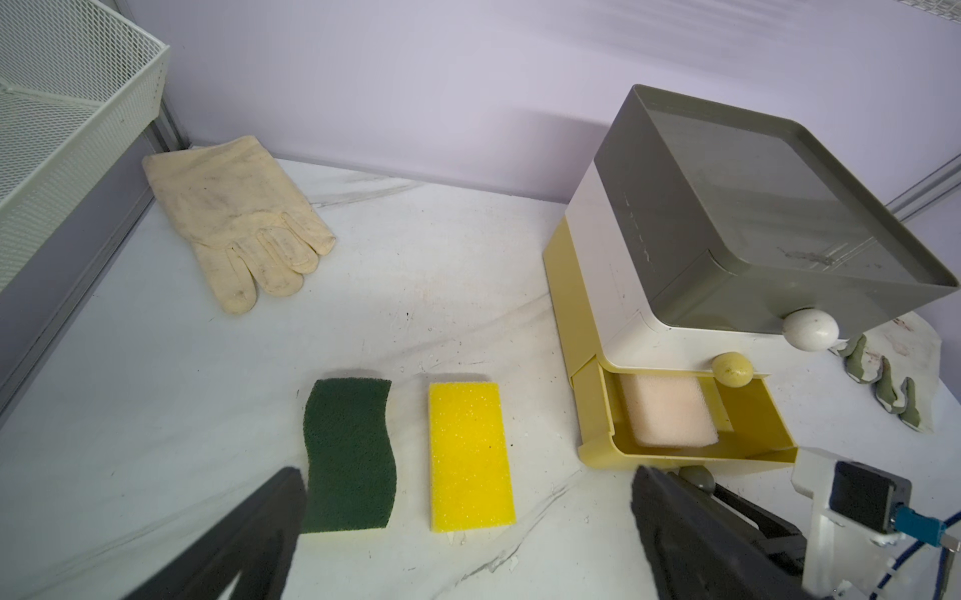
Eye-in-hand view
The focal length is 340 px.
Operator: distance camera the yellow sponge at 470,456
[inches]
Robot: approximately 11.7in
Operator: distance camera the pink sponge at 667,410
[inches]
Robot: approximately 12.2in
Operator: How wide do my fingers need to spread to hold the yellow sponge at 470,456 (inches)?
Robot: approximately 2.8in
